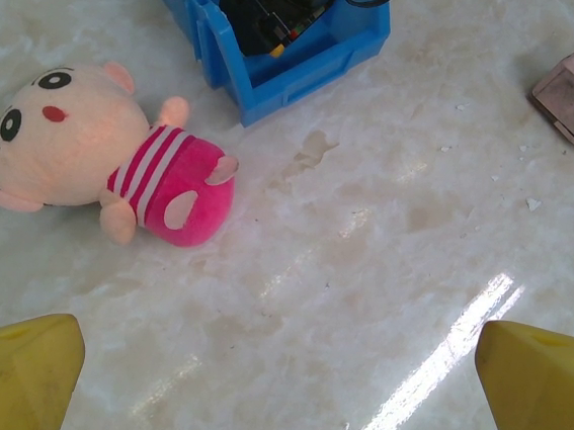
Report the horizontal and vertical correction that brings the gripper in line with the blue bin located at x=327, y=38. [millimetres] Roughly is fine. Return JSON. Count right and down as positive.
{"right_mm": 49, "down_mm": -36}

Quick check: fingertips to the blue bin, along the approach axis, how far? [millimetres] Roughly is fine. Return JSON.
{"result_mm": 370}

